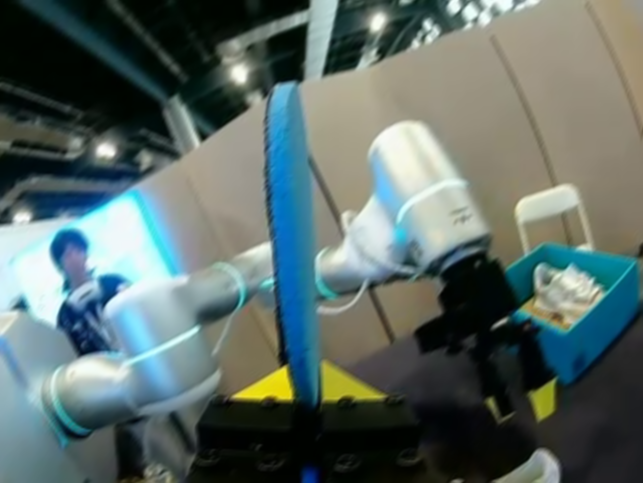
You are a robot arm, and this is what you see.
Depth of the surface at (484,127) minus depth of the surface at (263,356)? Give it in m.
Roughly -0.38 m

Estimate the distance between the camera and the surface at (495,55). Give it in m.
Roughly 1.68 m

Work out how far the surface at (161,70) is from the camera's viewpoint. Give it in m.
Roughly 4.52 m

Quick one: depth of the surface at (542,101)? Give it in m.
Roughly 1.66 m

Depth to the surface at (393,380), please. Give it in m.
Roughly 0.89 m

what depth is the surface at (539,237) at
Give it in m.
Roughly 1.90 m

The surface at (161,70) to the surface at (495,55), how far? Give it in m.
Roughly 4.90 m

